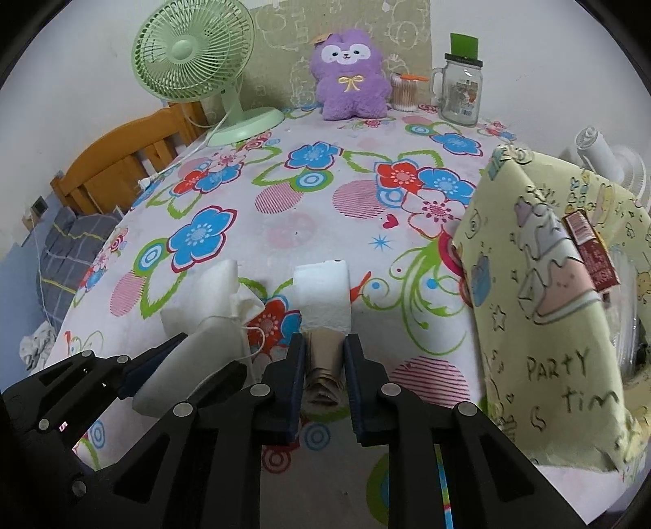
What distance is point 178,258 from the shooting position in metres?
0.224

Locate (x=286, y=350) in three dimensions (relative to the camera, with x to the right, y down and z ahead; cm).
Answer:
(-2.4, 4.6, 15.6)

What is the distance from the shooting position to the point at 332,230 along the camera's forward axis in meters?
0.214

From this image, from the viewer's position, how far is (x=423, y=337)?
5.82 inches

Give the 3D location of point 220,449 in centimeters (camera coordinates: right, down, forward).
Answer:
(-2.7, 4.5, 5.1)

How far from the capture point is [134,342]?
0.171m

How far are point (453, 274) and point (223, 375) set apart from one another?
16.7 centimetres

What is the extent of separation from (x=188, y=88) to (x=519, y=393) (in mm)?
508

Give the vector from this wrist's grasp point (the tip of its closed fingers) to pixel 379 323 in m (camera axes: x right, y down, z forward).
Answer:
(0.035, -0.008, 0.029)

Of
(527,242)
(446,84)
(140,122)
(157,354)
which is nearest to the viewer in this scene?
(527,242)

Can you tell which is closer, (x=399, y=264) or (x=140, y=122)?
(x=399, y=264)

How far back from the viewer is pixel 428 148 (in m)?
0.292

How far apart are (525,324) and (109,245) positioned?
0.454 metres

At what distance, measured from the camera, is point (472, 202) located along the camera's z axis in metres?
0.135

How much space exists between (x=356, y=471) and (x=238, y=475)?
0.094 m

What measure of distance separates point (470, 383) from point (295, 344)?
0.109 m

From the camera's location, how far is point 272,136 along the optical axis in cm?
37.9

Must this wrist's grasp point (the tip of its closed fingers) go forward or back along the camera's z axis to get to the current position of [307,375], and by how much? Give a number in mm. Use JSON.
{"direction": "back", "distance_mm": 19}

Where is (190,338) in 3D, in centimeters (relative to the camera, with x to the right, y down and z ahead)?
(-6.6, 2.9, 10.9)

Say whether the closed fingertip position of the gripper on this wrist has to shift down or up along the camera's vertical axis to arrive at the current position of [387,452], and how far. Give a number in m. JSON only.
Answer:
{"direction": "down", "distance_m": 0.058}

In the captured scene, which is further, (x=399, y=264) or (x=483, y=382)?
(x=399, y=264)

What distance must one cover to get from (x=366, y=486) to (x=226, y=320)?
117 mm

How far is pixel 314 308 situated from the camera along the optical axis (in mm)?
139

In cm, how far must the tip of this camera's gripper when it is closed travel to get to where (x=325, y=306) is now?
2.4

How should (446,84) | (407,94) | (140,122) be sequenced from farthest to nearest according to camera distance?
(140,122) → (407,94) → (446,84)

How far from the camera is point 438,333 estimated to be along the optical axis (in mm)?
147

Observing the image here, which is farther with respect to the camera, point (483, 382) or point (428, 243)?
point (428, 243)
